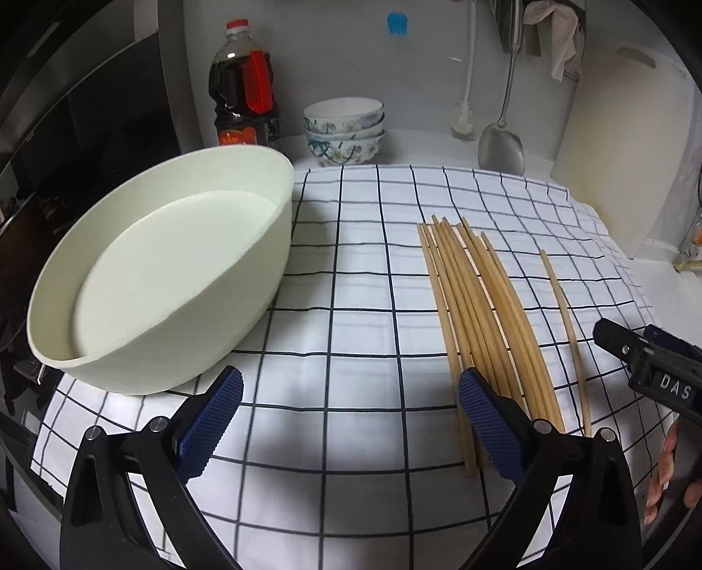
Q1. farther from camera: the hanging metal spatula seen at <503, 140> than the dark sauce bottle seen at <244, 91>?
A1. Yes

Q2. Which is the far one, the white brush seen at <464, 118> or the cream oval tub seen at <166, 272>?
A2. The white brush

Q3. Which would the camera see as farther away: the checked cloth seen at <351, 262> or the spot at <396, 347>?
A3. The checked cloth seen at <351, 262>

